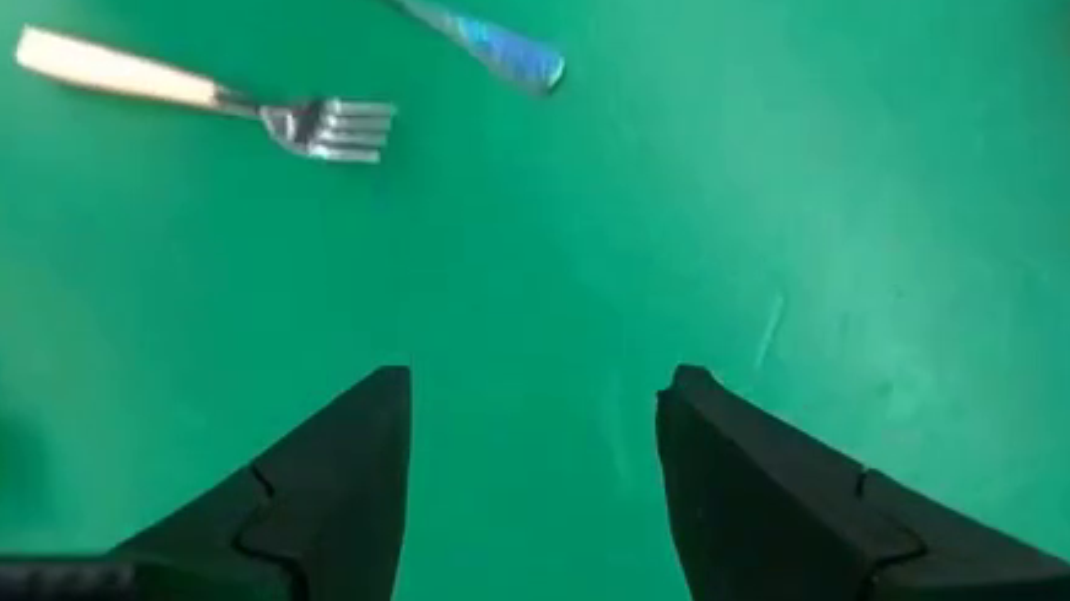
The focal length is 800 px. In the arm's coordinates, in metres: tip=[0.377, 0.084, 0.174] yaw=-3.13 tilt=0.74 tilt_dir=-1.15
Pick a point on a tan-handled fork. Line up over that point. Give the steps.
Tan-handled fork: pixel (195, 87)
Where the gripper would land: (669, 474)
Error right in the image: about -0.185 m
Error up in the image: about 0.163 m
Image right, in the arm's axes = (cos(yaw), sin(yaw)) = (cos(-3.13), sin(-3.13)) = (-1.000, -0.012)
Image up, in the arm's axes = (-sin(yaw), cos(yaw)) = (0.012, -1.000)
Move = error right * image right + error up * image up = -0.185 * (-1.000, -0.012) + 0.163 * (0.012, -1.000) = (0.187, -0.161) m
Goal = tip + move = (0.377, 0.084) + (0.187, -0.161) = (0.564, -0.077) m
Distance to move = sqrt(0.187^2 + (-0.161)^2) = 0.247 m
Lined up before the move (within 0.02 m)? 0.247 >= 0.02, so no
